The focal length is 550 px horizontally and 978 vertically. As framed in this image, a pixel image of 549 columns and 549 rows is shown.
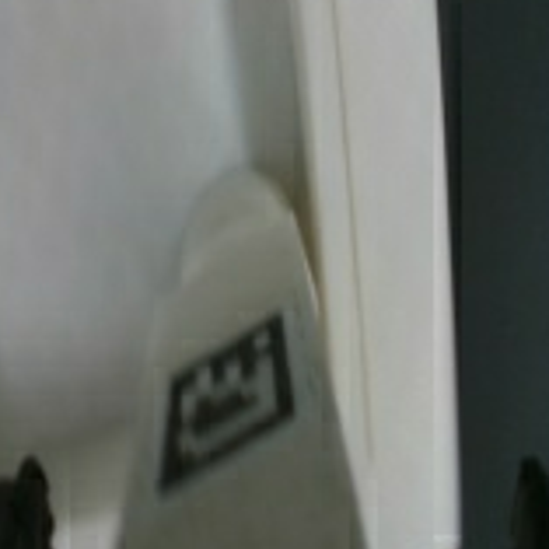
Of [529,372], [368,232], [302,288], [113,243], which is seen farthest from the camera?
[529,372]

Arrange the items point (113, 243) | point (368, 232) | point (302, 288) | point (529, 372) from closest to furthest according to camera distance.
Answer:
point (302, 288)
point (368, 232)
point (113, 243)
point (529, 372)

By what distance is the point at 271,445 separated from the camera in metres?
0.075

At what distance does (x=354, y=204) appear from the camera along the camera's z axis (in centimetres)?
12.5

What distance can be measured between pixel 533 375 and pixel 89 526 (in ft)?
0.423

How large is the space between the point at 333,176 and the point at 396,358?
0.030 m

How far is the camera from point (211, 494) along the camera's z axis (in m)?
0.072

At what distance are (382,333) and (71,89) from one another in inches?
3.36

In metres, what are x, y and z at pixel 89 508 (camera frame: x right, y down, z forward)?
(-0.046, 0.033, 0.138)

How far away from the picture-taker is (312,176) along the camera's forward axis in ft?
0.410

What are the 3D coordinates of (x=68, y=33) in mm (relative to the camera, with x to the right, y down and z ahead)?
(-52, -34, 136)

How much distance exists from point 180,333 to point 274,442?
2.0cm

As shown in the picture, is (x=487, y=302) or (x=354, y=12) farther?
(x=487, y=302)

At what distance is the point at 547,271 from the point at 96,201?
0.421 feet

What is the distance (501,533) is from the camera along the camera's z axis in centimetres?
18.2

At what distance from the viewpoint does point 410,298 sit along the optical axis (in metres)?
0.131

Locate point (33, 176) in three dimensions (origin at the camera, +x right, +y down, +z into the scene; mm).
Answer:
(-64, -14, 142)

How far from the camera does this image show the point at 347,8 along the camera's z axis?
116mm

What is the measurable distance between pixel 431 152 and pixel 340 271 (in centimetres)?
2.5

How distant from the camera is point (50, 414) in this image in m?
0.155

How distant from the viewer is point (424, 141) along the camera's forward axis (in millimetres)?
123

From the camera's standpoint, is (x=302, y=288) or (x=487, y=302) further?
(x=487, y=302)
